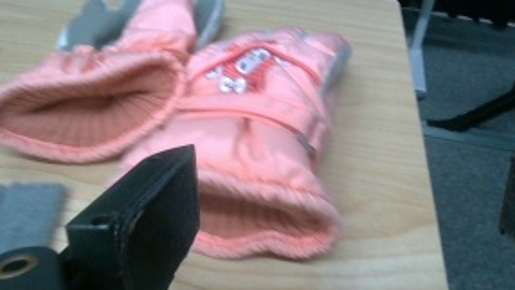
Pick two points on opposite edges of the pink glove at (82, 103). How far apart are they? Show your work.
Real span: about 12.4 cm
Endpoints: (18, 149), (193, 25)
Apparent span = sqrt((193 - 18)^2 + (149 - 25)^2) = 214 px
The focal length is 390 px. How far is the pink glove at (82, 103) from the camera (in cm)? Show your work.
Distance = focal length * real span / apparent span = 390 * 12.4 / 214 = 22.6 cm
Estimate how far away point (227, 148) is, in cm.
15.3
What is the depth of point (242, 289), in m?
0.169
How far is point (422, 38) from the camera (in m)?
1.657
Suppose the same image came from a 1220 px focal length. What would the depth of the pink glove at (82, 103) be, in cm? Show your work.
Distance = focal length * real span / apparent span = 1220 * 12.4 / 214 = 70.7 cm
